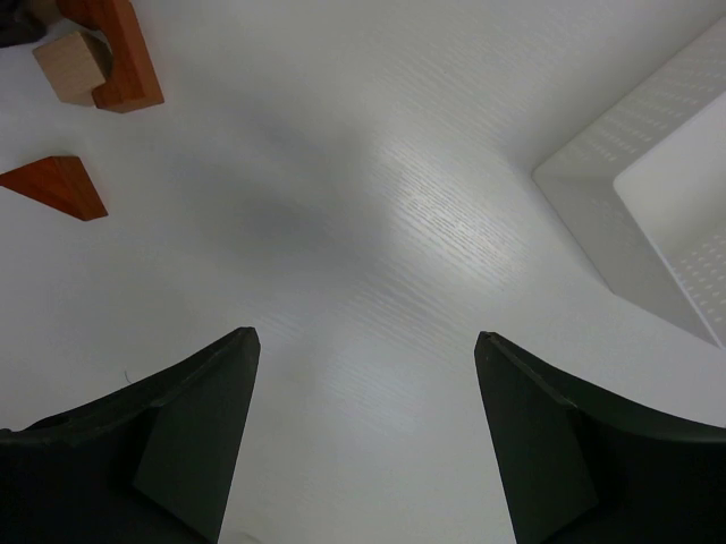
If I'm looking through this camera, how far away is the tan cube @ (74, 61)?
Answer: Around 24.8 cm
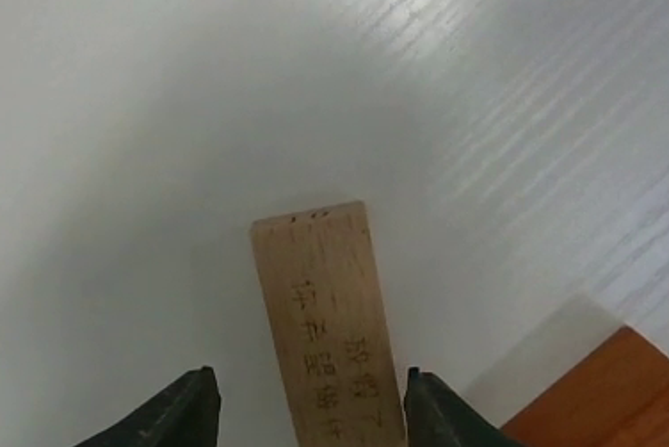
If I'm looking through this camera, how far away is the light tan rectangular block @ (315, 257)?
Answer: Around 14.7 cm
